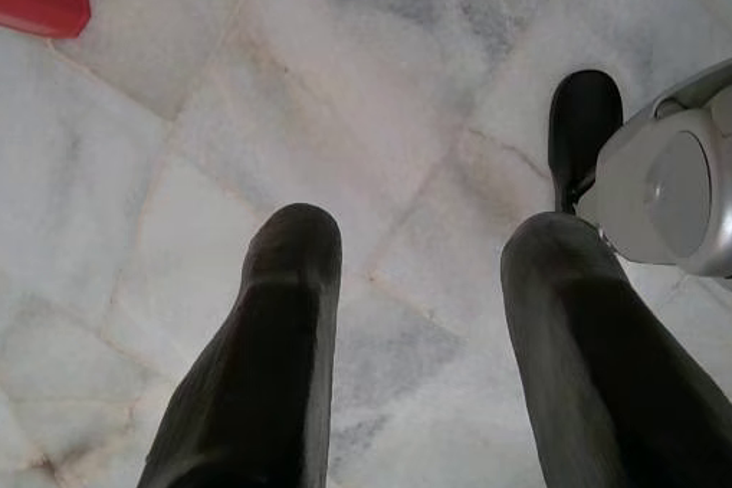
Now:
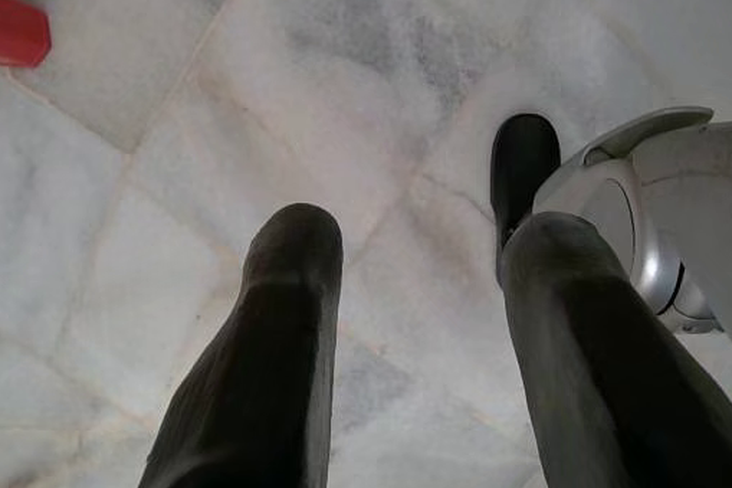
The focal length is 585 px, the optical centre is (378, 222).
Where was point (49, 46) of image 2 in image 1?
[89, 15]
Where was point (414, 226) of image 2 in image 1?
[462, 184]
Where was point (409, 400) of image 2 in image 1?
[460, 365]
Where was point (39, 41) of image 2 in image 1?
[79, 9]
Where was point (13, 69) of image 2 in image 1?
[54, 40]
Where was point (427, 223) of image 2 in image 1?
[476, 180]
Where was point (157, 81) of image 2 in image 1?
[196, 45]
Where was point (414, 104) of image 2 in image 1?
[459, 56]
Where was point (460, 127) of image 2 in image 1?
[508, 78]
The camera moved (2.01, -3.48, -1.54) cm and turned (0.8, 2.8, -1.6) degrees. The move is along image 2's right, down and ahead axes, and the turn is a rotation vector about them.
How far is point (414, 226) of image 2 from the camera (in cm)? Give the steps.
In image 1: (462, 184)
Lens distortion: small
With the camera's turn undone = (462, 184) rotated by (-0.8, -2.8, 1.6) degrees = (434, 194)
Parallax in y = 194 − 226 = -32 px
Pixels from centre = 194 − 222 = -28 px
Depth = (focal length × move down − pixels from centre × move ahead) / parallax = (585 × (-3.48) − (-28) × (-1.54)) / (-32) = (-2035.8 − 43.12) / (-32) = -2078.92 / (-32) = 65.0 cm
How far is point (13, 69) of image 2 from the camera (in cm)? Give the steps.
In image 1: (54, 40)
Lens distortion: small
With the camera's turn undone = (54, 40) rotated by (-0.8, -2.8, 1.6) degrees = (22, 34)
Parallax in y = 34 − 69 = -35 px
Pixels from centre = 34 − 222 = -188 px
Depth = (focal length × move down − pixels from centre × move ahead) / parallax = (585 × (-3.48) − (-188) × (-1.54)) / (-35) = (-2035.8 − 289.52) / (-35) = -2325.32 / (-35) = 66.4 cm
